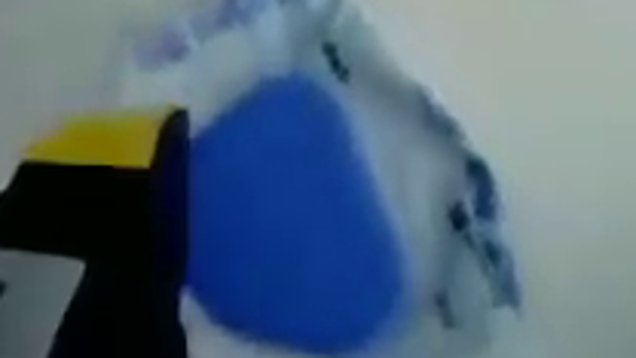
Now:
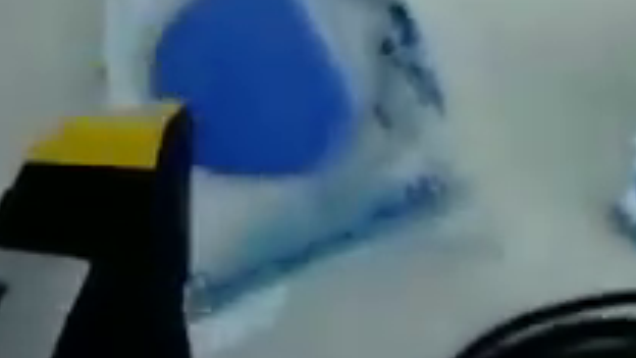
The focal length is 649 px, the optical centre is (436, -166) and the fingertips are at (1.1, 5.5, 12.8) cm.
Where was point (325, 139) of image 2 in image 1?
[374, 315]
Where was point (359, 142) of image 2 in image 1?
[415, 329]
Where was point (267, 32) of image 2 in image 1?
[315, 164]
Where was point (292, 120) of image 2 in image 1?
[335, 287]
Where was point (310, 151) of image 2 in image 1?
[354, 329]
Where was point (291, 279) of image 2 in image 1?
out of view
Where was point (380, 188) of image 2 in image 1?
out of view
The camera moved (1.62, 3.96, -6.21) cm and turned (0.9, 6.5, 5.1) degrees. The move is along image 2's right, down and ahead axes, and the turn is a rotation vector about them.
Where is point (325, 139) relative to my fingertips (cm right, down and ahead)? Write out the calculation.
Match in image 1: (374, 315)
Lens distortion: too large to triangulate
Depth ≈ 20.2 cm
Right of the camera ≈ -3.8 cm
Down from the camera ≈ 10.4 cm
Offset = (right, down, depth) − fingertips = (-3.8, 10.4, 20.2) − (1.1, 5.5, 12.8) = (-4.9, 4.9, 7.4) cm
Would closing now pinch that exact spot? no
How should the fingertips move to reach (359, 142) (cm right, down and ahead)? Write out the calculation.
Match in image 1: (415, 329)
Lens distortion: too large to triangulate
Depth ≈ 20.1 cm
Right of the camera ≈ -2.6 cm
Down from the camera ≈ 10.4 cm
Offset = (right, down, depth) − fingertips = (-2.6, 10.4, 20.1) − (1.1, 5.5, 12.8) = (-3.7, 4.9, 7.3) cm
Would closing now pinch that exact spot? no
